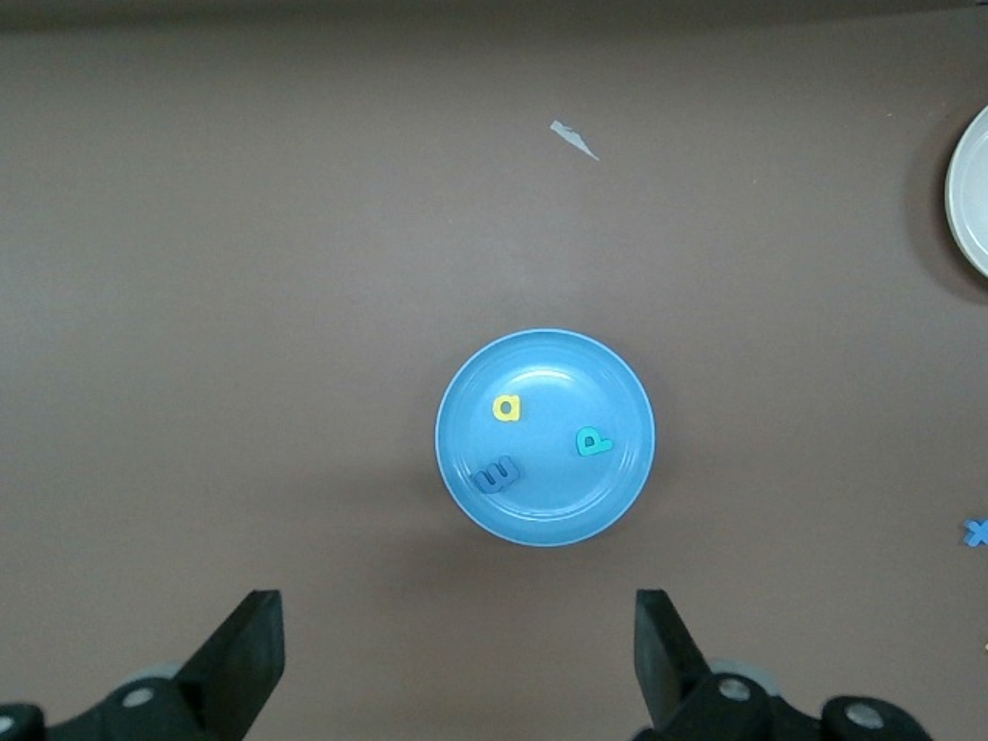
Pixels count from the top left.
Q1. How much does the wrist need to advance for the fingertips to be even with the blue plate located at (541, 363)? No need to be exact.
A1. 0.39 metres.

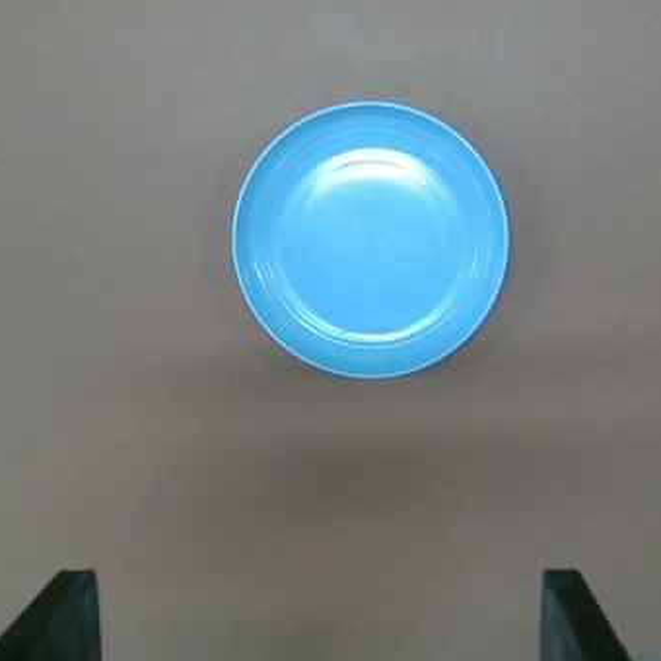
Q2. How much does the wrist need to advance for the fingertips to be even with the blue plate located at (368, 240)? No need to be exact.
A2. 0.40 metres.

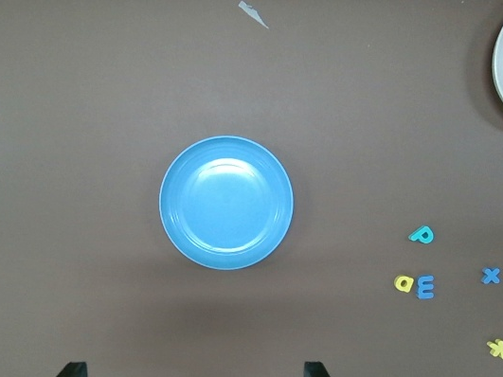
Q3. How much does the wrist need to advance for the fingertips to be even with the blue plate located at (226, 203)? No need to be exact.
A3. 0.40 metres.

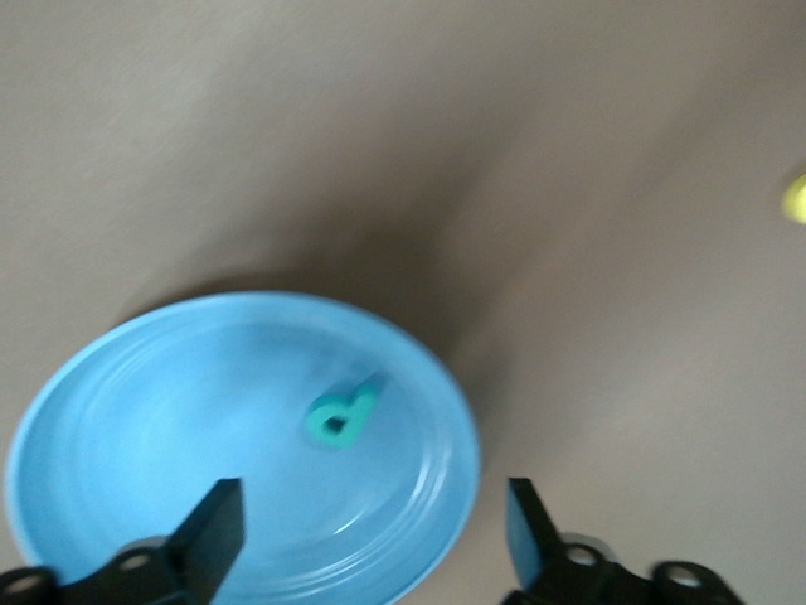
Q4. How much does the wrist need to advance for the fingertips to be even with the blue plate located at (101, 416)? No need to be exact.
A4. 0.04 metres.

